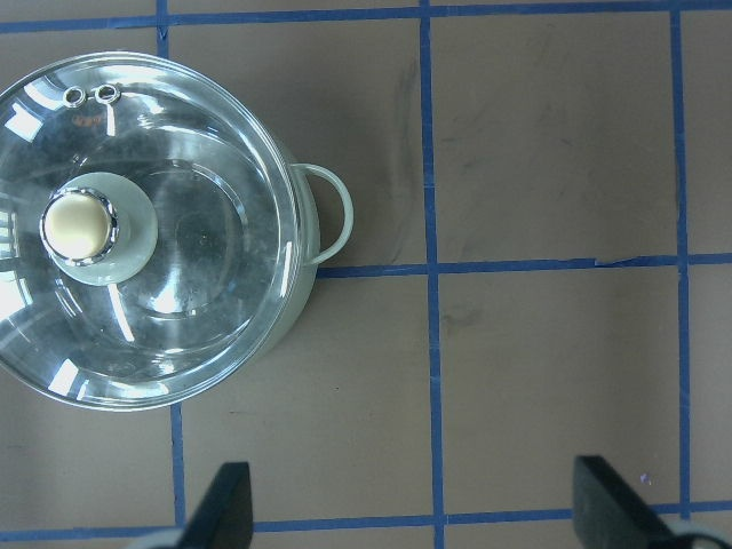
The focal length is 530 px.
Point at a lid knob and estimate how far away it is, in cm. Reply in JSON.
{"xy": [77, 222], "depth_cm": 29.8}
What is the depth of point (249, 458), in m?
0.496
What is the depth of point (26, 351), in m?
0.367
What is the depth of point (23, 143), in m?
0.371
